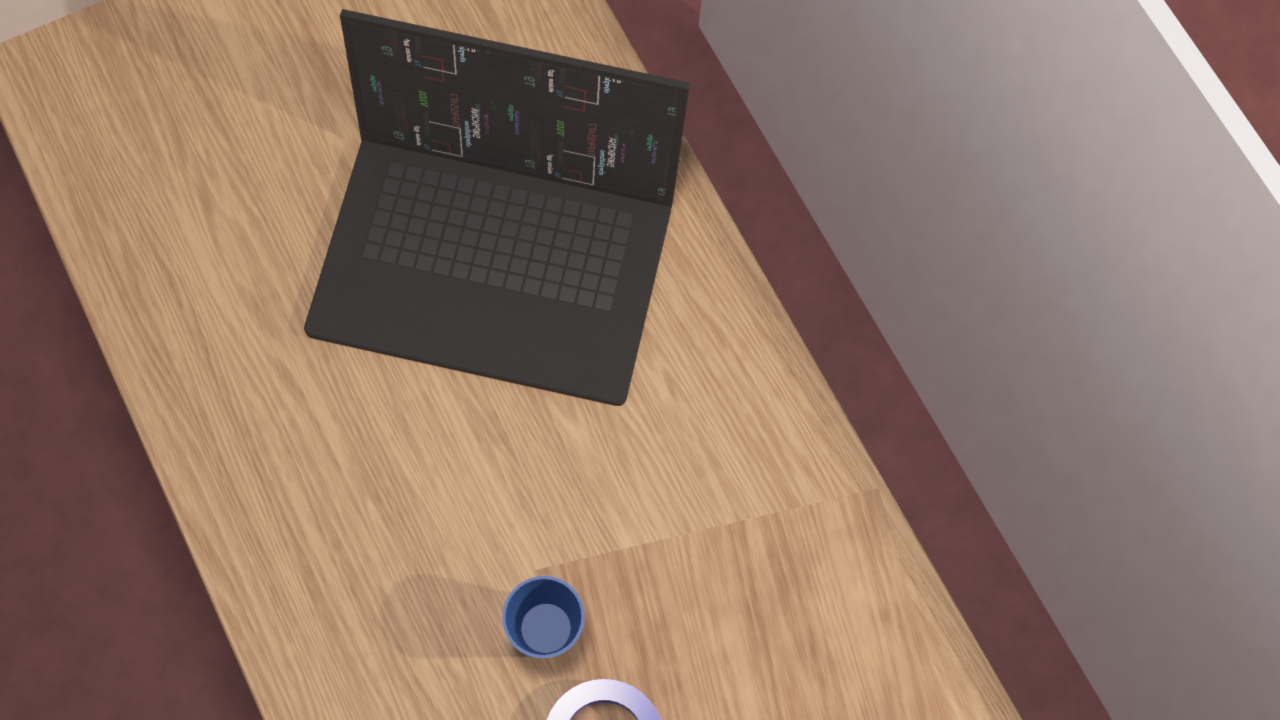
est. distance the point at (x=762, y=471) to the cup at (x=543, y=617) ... 0.26 m.
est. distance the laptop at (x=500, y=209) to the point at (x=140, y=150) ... 0.39 m.
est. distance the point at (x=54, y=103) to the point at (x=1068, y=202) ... 1.08 m.
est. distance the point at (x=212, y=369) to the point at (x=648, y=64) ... 1.13 m.
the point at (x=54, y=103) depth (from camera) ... 1.69 m.
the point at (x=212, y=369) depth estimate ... 1.60 m.
